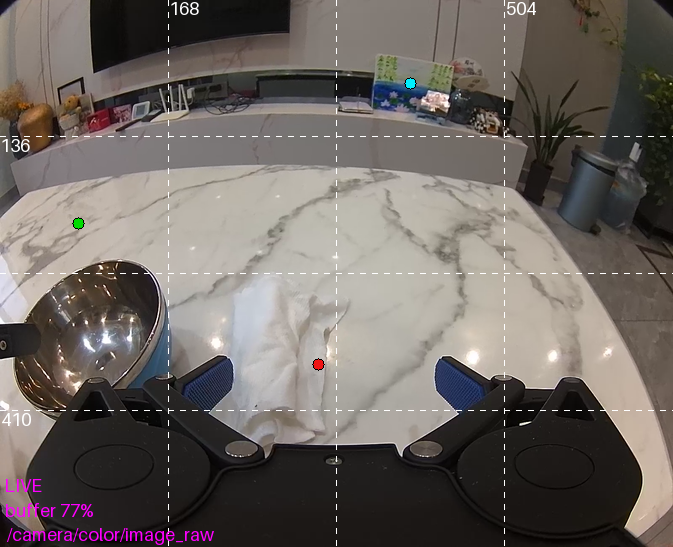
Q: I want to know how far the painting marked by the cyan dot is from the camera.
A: Close to 1288mm.
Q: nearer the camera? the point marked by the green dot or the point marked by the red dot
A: The point marked by the red dot, I think.
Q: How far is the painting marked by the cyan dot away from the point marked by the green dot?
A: About 1490mm apart.
